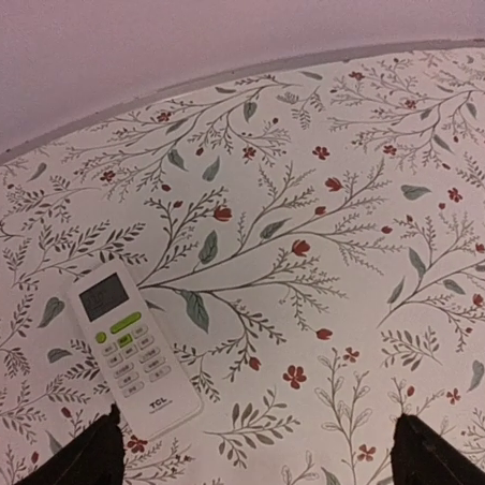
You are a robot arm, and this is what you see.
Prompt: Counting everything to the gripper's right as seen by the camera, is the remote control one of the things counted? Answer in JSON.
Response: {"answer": "no"}

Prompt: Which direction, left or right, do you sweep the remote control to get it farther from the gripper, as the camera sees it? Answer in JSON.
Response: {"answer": "left"}

